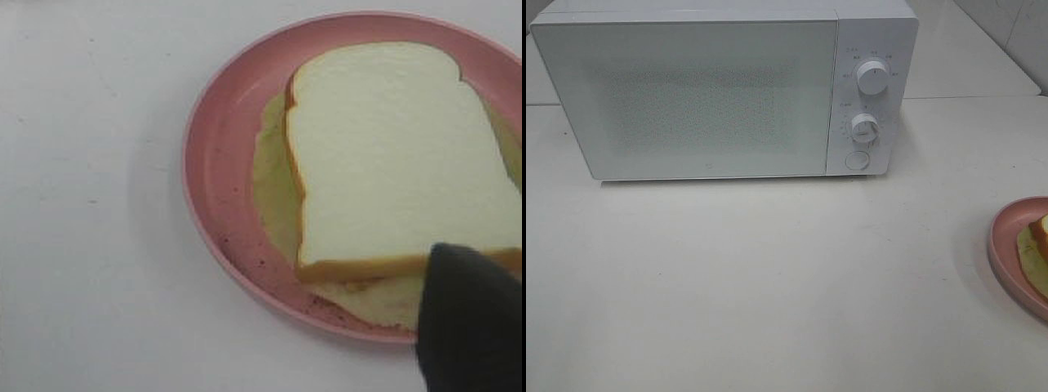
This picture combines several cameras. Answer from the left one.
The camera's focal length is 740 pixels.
<question>Which way must you shift to be aligned with the pink plate at column 213, row 152: left or right?</question>
<answer>right</answer>
